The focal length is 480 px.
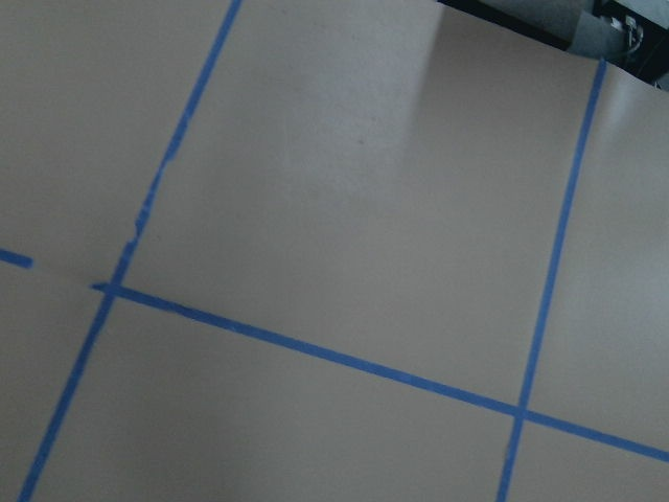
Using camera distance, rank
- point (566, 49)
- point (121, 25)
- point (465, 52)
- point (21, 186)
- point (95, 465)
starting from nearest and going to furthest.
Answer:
point (95, 465) < point (21, 186) < point (121, 25) < point (465, 52) < point (566, 49)

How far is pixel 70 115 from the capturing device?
1.474 ft

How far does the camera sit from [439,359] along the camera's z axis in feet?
1.528

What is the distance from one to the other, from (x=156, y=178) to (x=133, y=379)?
0.598ft

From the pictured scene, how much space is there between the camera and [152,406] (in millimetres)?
418

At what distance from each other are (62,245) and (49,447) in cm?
17.1

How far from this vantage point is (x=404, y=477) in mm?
442

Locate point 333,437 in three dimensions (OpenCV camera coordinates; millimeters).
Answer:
(-2, 171, 438)

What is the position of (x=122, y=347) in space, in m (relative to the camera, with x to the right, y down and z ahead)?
(-0.186, 0.086, 0.422)

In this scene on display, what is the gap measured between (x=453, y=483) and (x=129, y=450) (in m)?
0.290

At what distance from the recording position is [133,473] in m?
0.407

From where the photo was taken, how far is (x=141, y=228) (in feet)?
1.451

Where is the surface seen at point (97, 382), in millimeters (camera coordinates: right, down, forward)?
(-204, 114, 414)

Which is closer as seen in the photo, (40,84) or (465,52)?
(40,84)

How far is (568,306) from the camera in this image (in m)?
0.497

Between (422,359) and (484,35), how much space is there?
1.183 feet

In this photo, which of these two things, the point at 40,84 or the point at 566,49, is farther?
the point at 566,49

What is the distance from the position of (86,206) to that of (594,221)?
0.510m

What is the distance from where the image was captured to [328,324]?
1.491 ft

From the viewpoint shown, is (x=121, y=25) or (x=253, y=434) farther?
(x=121, y=25)

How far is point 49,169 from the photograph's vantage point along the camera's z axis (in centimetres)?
43.8

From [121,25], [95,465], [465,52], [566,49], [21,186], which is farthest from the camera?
[566,49]

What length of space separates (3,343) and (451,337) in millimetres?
399
